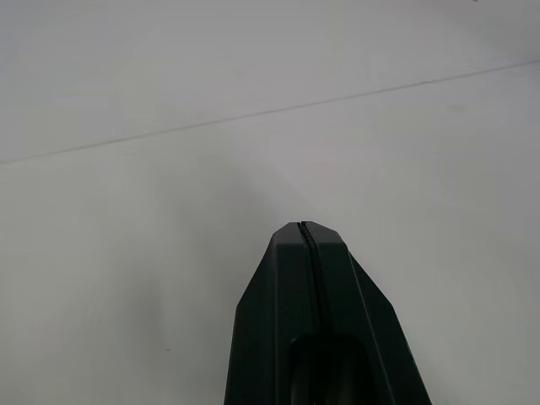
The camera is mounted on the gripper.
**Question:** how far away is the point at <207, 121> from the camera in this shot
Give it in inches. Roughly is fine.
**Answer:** 10 in

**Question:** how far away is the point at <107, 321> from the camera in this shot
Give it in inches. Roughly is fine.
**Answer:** 6 in

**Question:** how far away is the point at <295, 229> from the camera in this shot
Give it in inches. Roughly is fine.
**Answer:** 3 in

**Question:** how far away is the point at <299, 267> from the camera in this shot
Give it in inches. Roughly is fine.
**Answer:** 3 in

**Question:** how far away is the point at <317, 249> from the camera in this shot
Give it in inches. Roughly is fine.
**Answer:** 3 in

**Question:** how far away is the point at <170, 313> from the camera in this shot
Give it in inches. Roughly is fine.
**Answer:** 6 in

